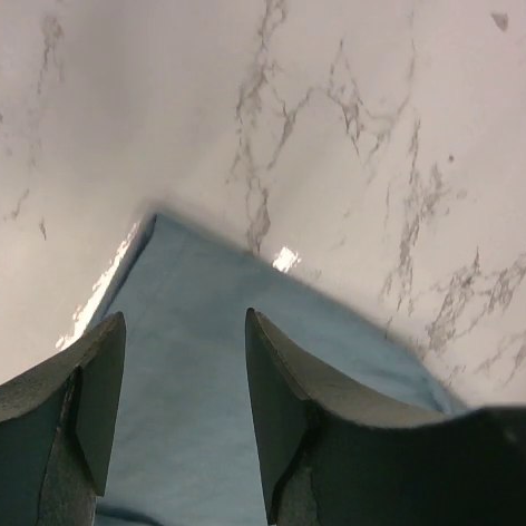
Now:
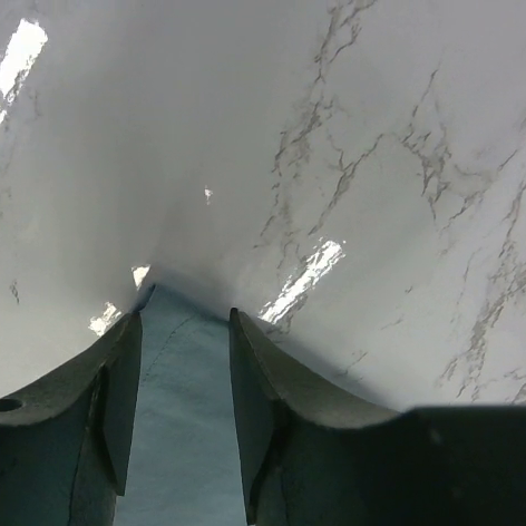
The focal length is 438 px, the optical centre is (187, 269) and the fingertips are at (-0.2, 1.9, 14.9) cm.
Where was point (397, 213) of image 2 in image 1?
[330, 150]
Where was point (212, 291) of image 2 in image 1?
[199, 219]
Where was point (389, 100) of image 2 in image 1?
[313, 62]
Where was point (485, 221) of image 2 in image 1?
[394, 154]
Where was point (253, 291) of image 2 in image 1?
[229, 218]
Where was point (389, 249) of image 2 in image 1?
[327, 179]
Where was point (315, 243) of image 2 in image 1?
[272, 177]
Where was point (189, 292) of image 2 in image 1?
[182, 221]
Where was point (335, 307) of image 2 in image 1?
[293, 231]
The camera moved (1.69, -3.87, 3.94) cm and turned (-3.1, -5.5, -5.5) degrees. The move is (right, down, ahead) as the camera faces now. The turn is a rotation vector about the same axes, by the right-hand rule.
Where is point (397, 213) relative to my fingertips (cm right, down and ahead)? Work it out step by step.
Same point in image 1: (330, 150)
Lens distortion: small
Corrected for the turn = (330, 150) rotated by (3.1, 5.5, 5.5) degrees = (394, 136)
Disparity in y = 136 - 213 = -77 px
Pixels from centre = 136 - 269 = -133 px
Depth = (focal length * move down - pixels from centre * move ahead) / disparity = (438 * (-3.87) - (-133) * 3.94) / (-77) = (-1695.06 - (-524.02)) / (-77) = -1171.04 / (-77) = 15.2 cm
Right of the camera = (x - centre x) * depth / focal length = (397 - 187) * 15.2 / 438 = 7.3 cm
Down from the camera = (y - centre y) * depth / focal length = (213 - 269) * 15.2 / 438 = -1.9 cm
Offset = (right, down, depth) - fingertips = (7.3, -1.9, 15.2) - (-0.2, 1.9, 14.9) = (7.5, -3.8, 0.3) cm
Would the fingertips close on that exact spot? no
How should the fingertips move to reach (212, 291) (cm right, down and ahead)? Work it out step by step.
Same point in image 1: (199, 219)
Lens distortion: small
Corrected for the turn = (199, 219) rotated by (3.1, 5.5, 5.5) degrees = (247, 198)
Disparity in y = 198 - 291 = -93 px
Pixels from centre = 198 - 269 = -71 px
Depth = (focal length * move down - pixels from centre * move ahead) / disparity = (438 * (-3.87) - (-71) * 3.94) / (-93) = (-1695.06 - (-279.74)) / (-93) = -1415.32 / (-93) = 15.2 cm
Right of the camera = (x - centre x) * depth / focal length = (212 - 187) * 15.2 / 438 = 0.9 cm
Down from the camera = (y - centre y) * depth / focal length = (291 - 269) * 15.2 / 438 = 0.8 cm
Offset = (right, down, depth) - fingertips = (0.9, 0.8, 15.2) - (-0.2, 1.9, 14.9) = (1.1, -1.1, 0.3) cm
Would the fingertips close on that exact spot? maybe
